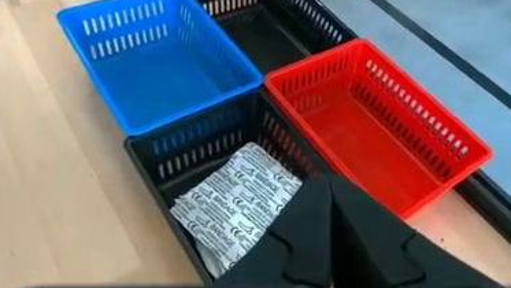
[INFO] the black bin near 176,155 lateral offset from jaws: 9.4 cm left
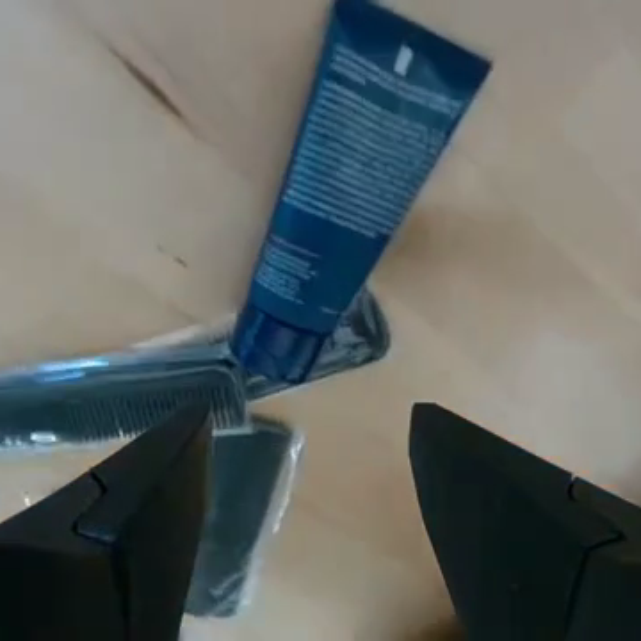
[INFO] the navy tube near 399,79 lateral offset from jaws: 2.7 cm right
